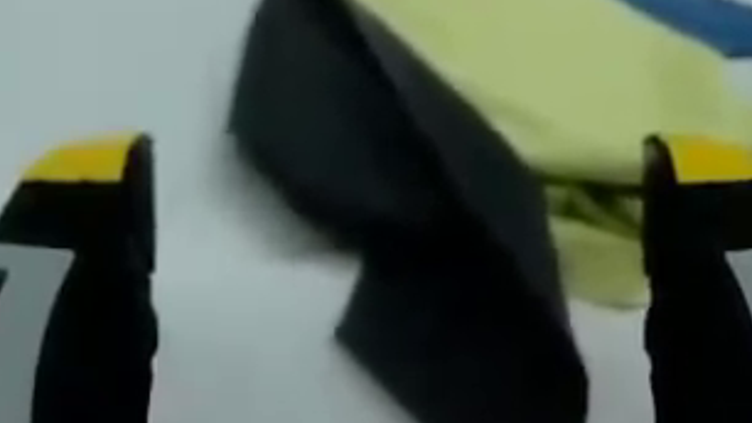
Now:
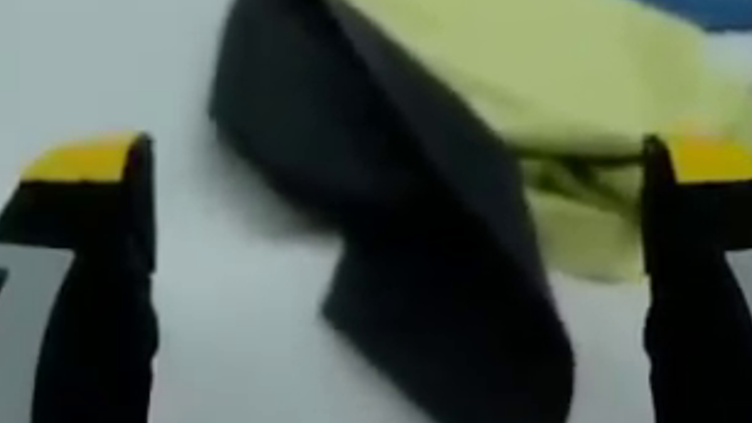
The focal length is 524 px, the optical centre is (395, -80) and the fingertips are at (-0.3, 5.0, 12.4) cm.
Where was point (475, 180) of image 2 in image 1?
[497, 202]
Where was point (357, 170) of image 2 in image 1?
[378, 187]
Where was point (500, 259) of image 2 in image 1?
[520, 286]
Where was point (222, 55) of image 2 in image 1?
[243, 65]
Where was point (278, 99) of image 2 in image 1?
[301, 114]
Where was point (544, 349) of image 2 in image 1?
[559, 377]
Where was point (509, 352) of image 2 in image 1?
[525, 380]
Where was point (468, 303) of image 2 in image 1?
[486, 329]
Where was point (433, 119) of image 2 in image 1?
[457, 138]
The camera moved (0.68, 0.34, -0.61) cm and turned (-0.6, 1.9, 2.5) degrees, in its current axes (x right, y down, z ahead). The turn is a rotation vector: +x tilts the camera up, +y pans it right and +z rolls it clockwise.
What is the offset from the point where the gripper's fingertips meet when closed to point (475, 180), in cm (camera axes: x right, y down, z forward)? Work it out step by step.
Same point in image 1: (497, 202)
Lens distortion: too large to triangulate
Depth by eye ≈ 16.8 cm
Right of the camera ≈ 2.8 cm
Down from the camera ≈ 9.2 cm
From the fingertips = (right, down, depth) - fingertips = (2.8, 9.2, 16.8) - (-0.3, 5.0, 12.4) = (3.1, 4.2, 4.4) cm
Is that point where the fingertips would close? no
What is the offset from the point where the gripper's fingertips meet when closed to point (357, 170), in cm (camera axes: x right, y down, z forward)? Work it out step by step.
Same point in image 1: (378, 187)
Lens distortion: too large to triangulate
Depth by eye ≈ 17.4 cm
Right of the camera ≈ -1.4 cm
Down from the camera ≈ 9.1 cm
From the fingertips = (right, down, depth) - fingertips = (-1.4, 9.1, 17.4) - (-0.3, 5.0, 12.4) = (-1.1, 4.1, 5.0) cm
Is that point where the fingertips would close? no
